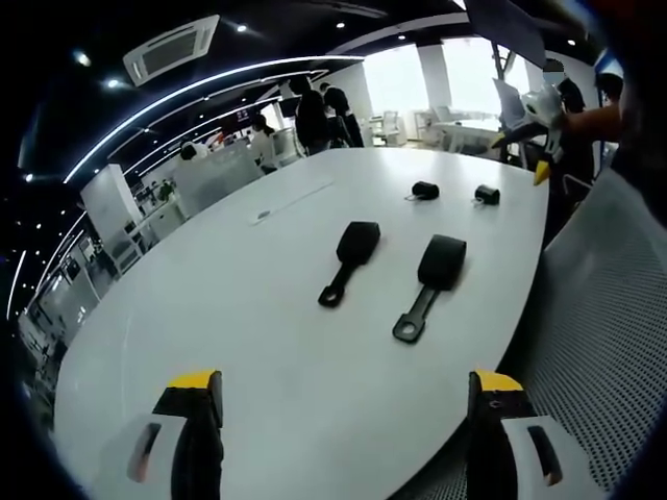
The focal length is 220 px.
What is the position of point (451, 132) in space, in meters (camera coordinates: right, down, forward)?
(1.151, -1.405, 1.824)

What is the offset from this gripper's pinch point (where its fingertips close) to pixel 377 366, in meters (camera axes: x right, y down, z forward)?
(0.030, 0.039, 0.079)

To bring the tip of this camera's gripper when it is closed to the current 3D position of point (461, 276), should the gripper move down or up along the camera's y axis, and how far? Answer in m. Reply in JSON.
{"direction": "up", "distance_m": 0.043}

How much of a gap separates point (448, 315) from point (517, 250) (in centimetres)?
17.2

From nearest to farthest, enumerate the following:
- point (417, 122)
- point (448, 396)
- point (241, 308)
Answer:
point (448, 396) < point (241, 308) < point (417, 122)

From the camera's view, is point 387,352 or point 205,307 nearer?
point 387,352

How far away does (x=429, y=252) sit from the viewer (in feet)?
0.85

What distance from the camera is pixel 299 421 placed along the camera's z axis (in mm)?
164

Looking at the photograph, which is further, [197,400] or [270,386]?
[270,386]

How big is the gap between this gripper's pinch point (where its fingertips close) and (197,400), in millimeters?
83

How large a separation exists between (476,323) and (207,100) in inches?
240.18

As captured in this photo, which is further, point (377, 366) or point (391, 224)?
point (391, 224)

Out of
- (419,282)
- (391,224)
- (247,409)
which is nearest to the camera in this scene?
(247,409)

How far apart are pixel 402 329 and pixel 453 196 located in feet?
1.10

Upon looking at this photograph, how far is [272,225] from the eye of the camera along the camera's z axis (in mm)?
475

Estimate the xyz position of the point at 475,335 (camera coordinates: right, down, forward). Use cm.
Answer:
(13.7, 7.3, 18.9)

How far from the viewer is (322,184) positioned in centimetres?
60.3

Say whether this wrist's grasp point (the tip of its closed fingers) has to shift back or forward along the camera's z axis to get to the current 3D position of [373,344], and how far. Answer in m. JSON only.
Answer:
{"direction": "forward", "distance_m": 0.099}

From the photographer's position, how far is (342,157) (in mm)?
824

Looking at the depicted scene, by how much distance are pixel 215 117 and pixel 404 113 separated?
4.45 metres

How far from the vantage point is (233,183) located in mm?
1009

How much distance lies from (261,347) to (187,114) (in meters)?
6.15

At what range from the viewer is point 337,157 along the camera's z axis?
0.84m

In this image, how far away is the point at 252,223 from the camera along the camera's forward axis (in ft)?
1.69

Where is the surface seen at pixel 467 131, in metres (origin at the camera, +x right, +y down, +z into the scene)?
(1.264, -1.360, 1.679)

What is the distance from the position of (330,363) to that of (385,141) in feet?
13.48

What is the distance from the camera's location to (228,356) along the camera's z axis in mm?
233
